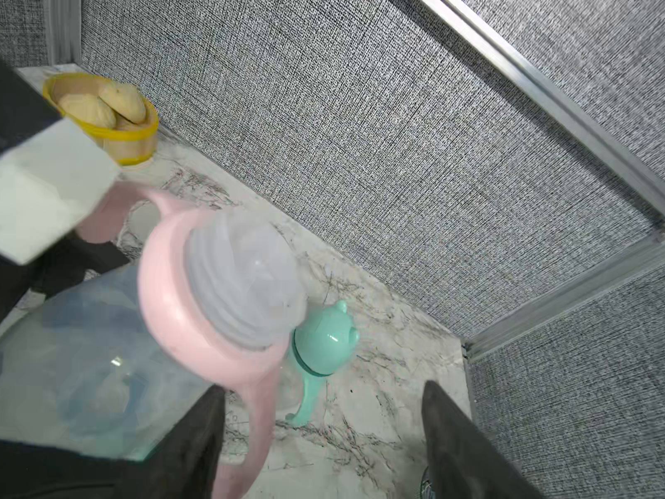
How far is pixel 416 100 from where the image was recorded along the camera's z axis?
504 millimetres

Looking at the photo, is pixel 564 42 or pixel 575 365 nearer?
pixel 564 42

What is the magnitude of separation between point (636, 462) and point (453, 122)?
1.867 ft

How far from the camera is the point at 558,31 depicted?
0.428 metres

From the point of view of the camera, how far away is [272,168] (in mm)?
634

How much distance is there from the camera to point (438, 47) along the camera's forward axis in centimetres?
46.2

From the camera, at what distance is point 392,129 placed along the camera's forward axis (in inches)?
21.06

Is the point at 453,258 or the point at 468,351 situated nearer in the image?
the point at 453,258

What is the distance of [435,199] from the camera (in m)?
0.572

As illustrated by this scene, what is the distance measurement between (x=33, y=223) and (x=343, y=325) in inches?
10.71

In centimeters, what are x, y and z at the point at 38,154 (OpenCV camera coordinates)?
(-8.0, -2.4, 7.3)

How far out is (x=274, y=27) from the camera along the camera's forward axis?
508 mm

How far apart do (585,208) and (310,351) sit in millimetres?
555

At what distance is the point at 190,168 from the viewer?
59.8 centimetres

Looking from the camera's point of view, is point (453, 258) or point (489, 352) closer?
point (453, 258)

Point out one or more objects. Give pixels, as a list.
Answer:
- clear bottle (65, 345)

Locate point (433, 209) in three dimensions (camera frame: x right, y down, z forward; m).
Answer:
(0.209, -0.079, 0.583)

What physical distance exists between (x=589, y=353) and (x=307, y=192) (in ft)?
2.131
